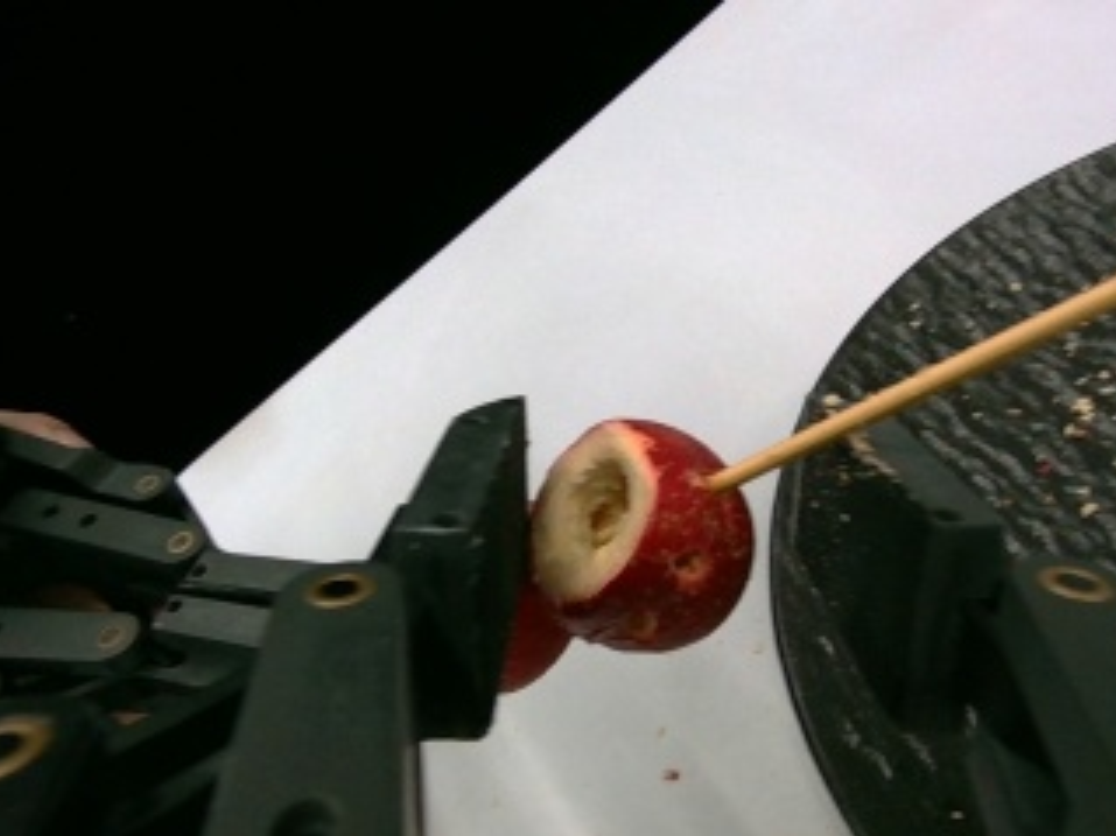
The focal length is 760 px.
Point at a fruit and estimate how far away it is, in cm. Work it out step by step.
Position in the image: (645, 536)
Opposite edges: (643, 421), (643, 648)
Apparent size = 648 − 421 = 227 px
Physical size ≈ 2.7 cm
Distance = focal length × physical size ÷ apparent size = 760 × 2.7 ÷ 227 = 9.0 cm
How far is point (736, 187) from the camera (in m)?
0.327
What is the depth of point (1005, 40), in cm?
28.7
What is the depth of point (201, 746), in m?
0.061
